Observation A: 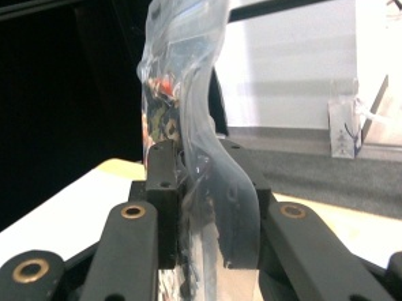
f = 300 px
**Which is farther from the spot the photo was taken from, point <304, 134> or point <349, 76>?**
Point <304, 134>

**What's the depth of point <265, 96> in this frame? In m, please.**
1.67 meters

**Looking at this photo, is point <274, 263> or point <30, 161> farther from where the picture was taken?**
Point <30, 161>

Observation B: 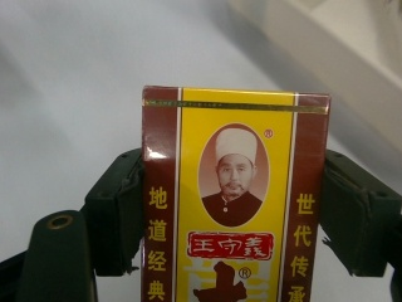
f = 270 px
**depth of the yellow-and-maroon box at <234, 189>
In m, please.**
0.08 meters

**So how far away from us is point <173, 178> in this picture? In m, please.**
0.08 meters

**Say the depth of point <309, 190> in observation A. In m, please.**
1.35 meters

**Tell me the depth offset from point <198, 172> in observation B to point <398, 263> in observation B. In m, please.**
-0.02 meters

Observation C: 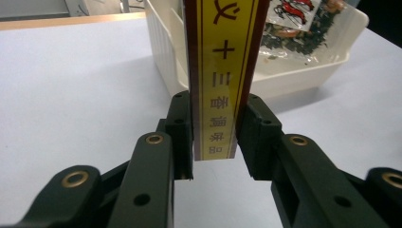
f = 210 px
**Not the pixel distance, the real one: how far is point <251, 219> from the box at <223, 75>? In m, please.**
0.14 meters

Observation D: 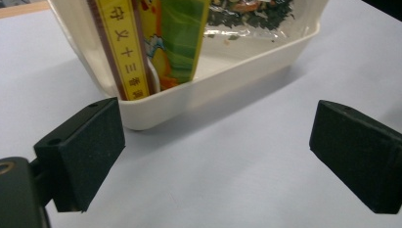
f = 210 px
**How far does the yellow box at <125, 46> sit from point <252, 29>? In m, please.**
0.15 meters

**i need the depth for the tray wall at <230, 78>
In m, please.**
0.19 meters

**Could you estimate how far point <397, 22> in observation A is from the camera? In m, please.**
1.19 meters

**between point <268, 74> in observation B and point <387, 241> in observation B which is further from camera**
Point <268, 74> in observation B

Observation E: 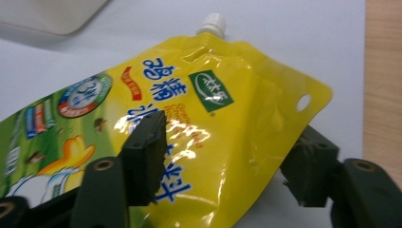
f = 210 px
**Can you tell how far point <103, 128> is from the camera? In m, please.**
0.12 meters

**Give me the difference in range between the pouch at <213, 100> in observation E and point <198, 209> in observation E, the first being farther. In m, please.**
0.03 meters

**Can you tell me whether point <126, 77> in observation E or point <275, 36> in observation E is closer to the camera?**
Point <126, 77> in observation E

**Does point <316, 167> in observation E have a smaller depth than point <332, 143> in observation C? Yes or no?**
Yes

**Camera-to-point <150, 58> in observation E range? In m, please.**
0.16 meters

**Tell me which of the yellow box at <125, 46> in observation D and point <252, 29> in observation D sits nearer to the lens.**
The yellow box at <125, 46> in observation D

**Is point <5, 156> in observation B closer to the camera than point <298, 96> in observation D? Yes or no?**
Yes

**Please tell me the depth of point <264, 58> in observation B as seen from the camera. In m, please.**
0.20 meters

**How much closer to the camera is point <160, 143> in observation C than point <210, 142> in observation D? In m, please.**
0.11 meters

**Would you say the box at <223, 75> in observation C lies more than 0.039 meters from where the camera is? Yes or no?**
Yes

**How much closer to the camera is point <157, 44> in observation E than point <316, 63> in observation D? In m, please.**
0.09 meters

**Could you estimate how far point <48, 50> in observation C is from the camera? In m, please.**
0.27 meters

